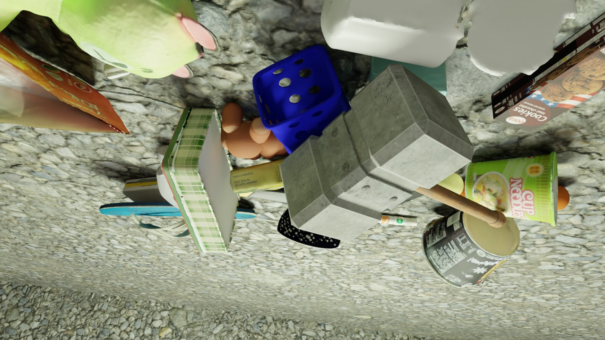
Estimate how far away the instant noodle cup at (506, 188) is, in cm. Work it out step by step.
Opposite edges: (465, 188), (557, 188)
Physical size ≈ 12.6 cm
Apparent size = 557 − 465 = 92 px
Focal length ≈ 430 px
Depth = focal length × physical size / apparent size = 430 × 12.6 / 92 = 58.9 cm
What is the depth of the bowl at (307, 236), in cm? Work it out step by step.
Opposite edges: (281, 215), (336, 247)
Physical size ≈ 11.8 cm
Apparent size = √((336 − 281)² + (247 − 215)²) = 64 px
Depth = focal length × physical size / apparent size = 430 × 11.8 / 64 = 79.3 cm
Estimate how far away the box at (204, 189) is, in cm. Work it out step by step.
Opposite edges: (186, 108), (220, 252)
Physical size ≈ 21.0 cm
Apparent size = √((220 − 186)² + (252 − 108)²) = 148 px
Depth = focal length × physical size / apparent size = 430 × 21.0 / 148 = 61.0 cm
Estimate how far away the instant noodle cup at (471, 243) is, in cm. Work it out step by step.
Opposite edges: (422, 244), (519, 244)
Physical size ≈ 16.6 cm
Apparent size = 519 − 422 = 97 px
Depth = focal length × physical size / apparent size = 430 × 16.6 / 97 = 73.6 cm
